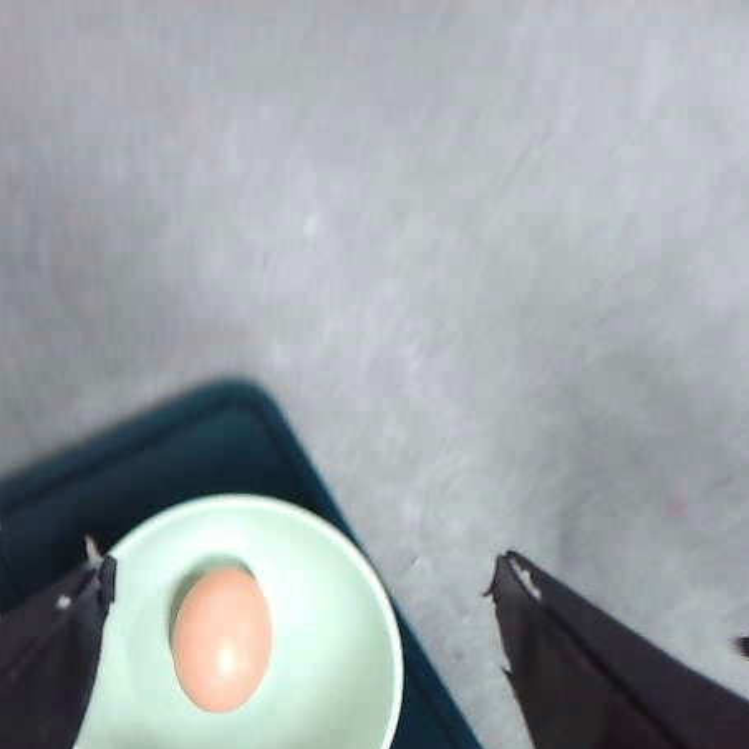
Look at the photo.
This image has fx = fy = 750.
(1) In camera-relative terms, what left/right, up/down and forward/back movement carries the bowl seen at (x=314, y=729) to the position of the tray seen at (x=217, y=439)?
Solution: 2.0 inches to the left, then 5.0 inches up, then 2.5 inches forward
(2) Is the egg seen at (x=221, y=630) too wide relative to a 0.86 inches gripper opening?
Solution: yep
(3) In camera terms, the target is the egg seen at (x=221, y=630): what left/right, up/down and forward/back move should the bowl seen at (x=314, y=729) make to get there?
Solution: 1.6 inches to the left, then 1.7 inches up, then 0.1 inches forward
